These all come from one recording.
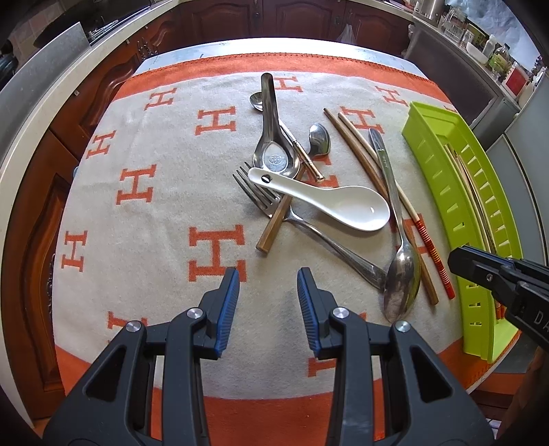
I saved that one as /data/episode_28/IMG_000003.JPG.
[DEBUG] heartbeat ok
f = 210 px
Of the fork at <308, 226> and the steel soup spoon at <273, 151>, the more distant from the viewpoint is the steel soup spoon.
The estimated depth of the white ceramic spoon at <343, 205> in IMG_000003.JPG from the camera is seventeen centimetres.
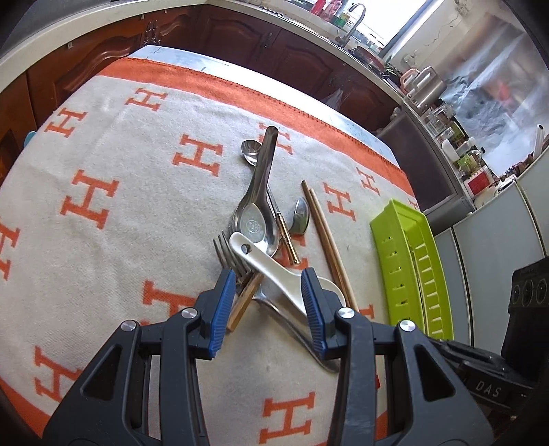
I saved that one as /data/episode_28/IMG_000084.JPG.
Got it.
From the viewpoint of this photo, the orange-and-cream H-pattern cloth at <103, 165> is fourteen centimetres away.
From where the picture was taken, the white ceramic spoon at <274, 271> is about fourteen centimetres away.
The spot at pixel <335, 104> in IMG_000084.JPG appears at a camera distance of ninety-one centimetres.
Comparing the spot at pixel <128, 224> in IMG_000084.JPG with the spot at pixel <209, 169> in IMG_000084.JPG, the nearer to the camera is the spot at pixel <128, 224> in IMG_000084.JPG.
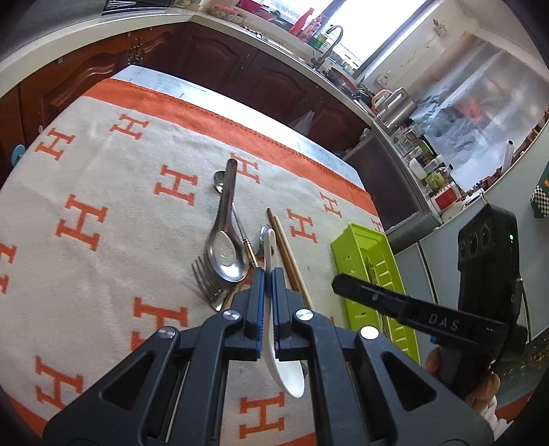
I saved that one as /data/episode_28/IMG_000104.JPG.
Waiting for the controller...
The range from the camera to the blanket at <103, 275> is twelve centimetres.
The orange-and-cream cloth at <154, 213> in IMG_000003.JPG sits seventeen centimetres from the camera.
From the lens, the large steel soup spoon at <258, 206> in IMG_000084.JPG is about nineteen centimetres away.
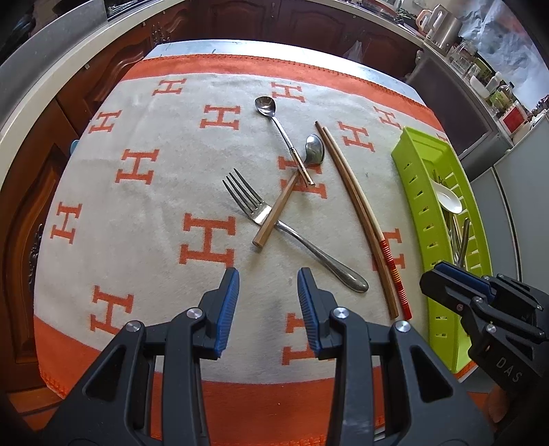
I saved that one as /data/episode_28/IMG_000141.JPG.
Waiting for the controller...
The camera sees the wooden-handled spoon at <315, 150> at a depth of twenty-one centimetres.
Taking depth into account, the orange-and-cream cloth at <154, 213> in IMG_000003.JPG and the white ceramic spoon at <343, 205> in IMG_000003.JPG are seventeen centimetres apart.
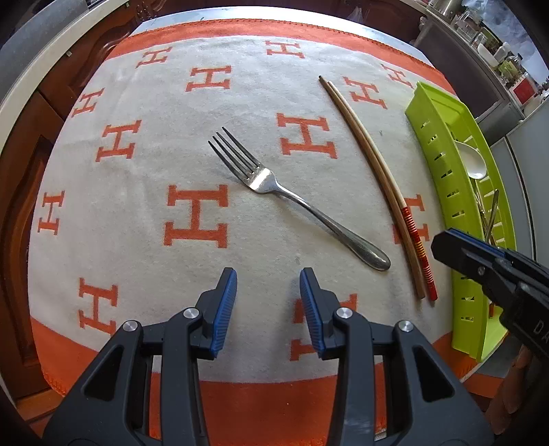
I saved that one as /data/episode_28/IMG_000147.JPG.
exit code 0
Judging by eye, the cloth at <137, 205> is fourteen centimetres from the camera.
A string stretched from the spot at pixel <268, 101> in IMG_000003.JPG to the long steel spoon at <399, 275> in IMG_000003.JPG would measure twenty centimetres.
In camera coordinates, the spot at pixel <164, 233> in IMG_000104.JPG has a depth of eighteen centimetres.
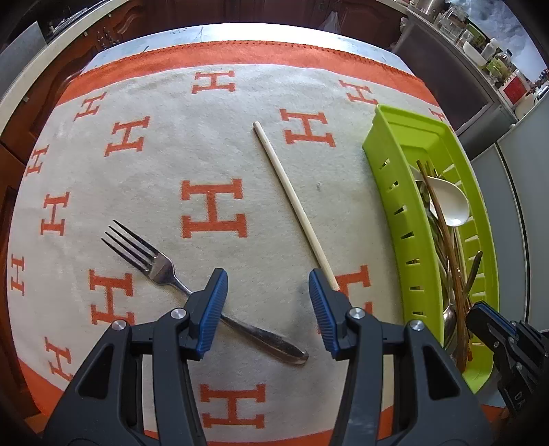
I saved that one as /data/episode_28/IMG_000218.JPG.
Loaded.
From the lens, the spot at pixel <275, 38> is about twenty-five centimetres away.
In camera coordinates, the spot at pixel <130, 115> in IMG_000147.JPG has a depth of sixteen centimetres.
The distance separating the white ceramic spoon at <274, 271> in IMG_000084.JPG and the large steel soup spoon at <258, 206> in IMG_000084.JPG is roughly seven centimetres.
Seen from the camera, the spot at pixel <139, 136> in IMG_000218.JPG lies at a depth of sixteen centimetres.
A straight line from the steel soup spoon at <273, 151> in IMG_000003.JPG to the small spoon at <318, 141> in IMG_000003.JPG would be five centimetres long.
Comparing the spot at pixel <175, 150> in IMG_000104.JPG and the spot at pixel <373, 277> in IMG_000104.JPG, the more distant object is the spot at pixel <373, 277> in IMG_000104.JPG.
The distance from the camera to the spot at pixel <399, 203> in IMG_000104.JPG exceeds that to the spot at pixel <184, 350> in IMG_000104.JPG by seventy centimetres.
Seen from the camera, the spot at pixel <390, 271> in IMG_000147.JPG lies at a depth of fourteen centimetres.
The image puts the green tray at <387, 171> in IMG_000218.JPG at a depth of fifteen centimetres.
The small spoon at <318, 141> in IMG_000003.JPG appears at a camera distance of nineteen centimetres.
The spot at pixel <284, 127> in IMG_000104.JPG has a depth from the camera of forty-six centimetres.
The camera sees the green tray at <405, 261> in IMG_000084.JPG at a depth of twenty centimetres.
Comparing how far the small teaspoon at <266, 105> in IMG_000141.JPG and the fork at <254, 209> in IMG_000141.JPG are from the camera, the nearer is the fork.
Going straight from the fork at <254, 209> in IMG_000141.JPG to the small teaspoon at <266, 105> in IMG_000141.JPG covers fourteen centimetres.
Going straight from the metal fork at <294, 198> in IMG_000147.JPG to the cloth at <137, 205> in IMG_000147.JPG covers twelve centimetres.
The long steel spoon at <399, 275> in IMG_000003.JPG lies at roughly fourteen centimetres from the camera.
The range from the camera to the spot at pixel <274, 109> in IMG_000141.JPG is twenty-three centimetres.
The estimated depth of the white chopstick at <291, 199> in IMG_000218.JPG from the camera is fifteen centimetres.
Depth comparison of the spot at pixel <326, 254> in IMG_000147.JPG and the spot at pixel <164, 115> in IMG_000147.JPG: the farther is the spot at pixel <164, 115> in IMG_000147.JPG.
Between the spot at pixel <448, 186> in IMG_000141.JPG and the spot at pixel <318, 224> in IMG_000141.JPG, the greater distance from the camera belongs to the spot at pixel <448, 186> in IMG_000141.JPG.
